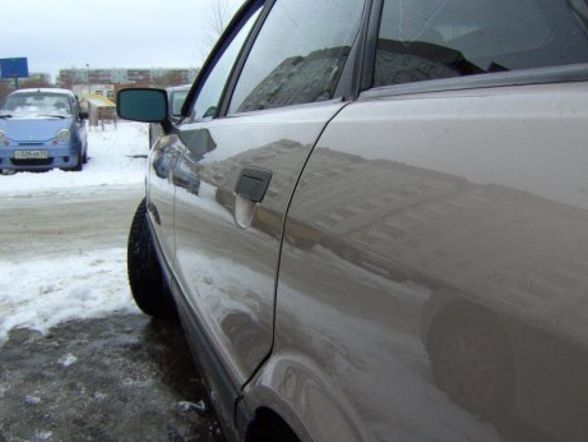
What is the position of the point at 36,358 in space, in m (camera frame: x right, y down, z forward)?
(-1.45, 0.77, 3.02)

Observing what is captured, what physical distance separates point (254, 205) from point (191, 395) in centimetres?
173

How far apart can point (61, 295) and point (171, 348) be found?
118 cm

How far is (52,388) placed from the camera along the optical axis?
2706mm

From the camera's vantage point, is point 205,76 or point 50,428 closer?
point 50,428

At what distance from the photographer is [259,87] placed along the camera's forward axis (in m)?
1.85

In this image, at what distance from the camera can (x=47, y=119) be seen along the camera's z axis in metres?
10.8

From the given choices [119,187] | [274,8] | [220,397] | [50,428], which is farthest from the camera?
[119,187]

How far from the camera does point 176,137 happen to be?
2740 millimetres

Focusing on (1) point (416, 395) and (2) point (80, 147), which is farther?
(2) point (80, 147)

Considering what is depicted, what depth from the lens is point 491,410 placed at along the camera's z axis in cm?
63

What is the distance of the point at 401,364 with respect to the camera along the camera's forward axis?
75 cm

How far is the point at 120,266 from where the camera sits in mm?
4640

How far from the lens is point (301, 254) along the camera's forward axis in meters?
1.03

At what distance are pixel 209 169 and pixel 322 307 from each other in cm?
93

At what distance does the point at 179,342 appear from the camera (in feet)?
10.8

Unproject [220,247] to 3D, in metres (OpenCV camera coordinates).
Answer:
(-0.21, 0.07, 1.55)

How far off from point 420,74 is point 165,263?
5.91ft

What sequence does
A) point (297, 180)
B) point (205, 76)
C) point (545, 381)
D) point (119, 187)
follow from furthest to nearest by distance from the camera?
point (119, 187) > point (205, 76) > point (297, 180) > point (545, 381)

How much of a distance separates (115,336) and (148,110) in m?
1.39

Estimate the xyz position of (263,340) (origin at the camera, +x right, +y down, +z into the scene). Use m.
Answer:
(-0.07, 0.26, 1.21)

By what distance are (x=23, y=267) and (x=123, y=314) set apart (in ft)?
4.47

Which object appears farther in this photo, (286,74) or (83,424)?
(83,424)
